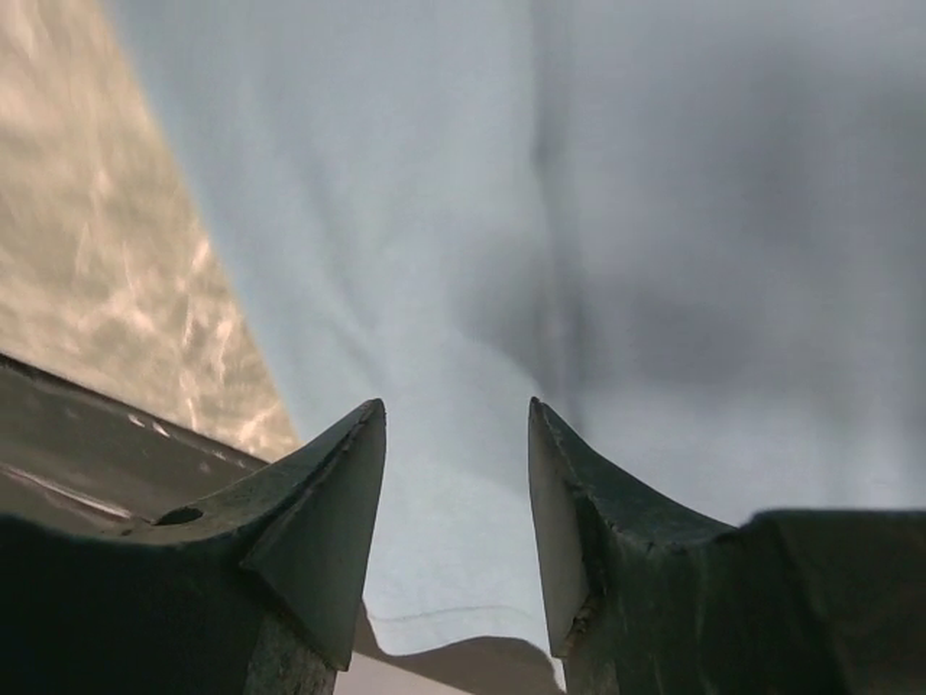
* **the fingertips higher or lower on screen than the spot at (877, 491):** higher
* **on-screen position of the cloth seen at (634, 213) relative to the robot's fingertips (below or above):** above
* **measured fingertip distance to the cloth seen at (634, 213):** 3 in
